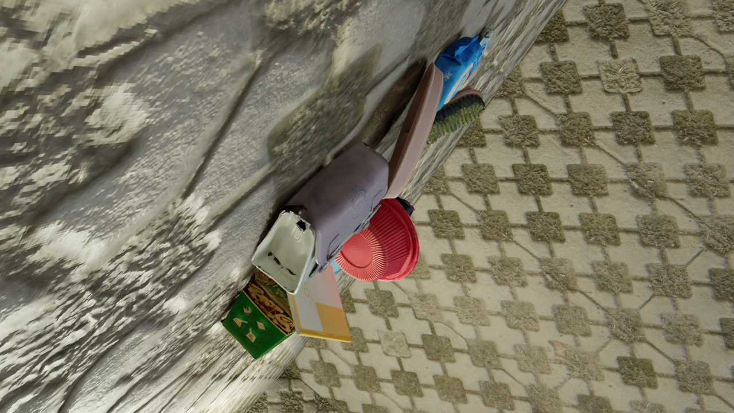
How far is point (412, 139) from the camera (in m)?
0.836
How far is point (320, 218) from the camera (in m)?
0.696
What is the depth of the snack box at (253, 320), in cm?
83.4
